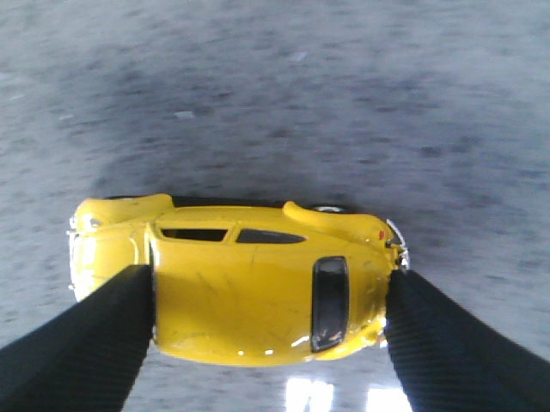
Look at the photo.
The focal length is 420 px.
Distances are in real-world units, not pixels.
est. distance the point at <345, 299> to the point at <196, 238> ... 43 millimeters
Euclidean the point at <488, 283>–the point at <445, 345> ... 62 millimeters
the point at <119, 41> distance from the point at <185, 382> ... 125 millimeters
